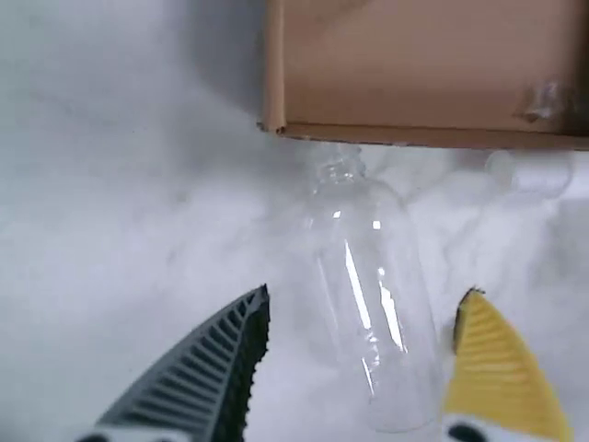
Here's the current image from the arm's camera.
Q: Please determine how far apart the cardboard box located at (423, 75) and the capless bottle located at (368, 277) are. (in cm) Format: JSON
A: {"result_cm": 9}
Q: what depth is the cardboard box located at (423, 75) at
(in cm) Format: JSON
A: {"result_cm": 16}
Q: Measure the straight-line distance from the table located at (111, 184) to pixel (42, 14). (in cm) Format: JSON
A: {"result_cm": 7}
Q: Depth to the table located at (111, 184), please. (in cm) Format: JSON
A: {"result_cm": 17}
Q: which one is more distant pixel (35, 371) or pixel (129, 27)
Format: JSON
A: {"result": "pixel (35, 371)"}
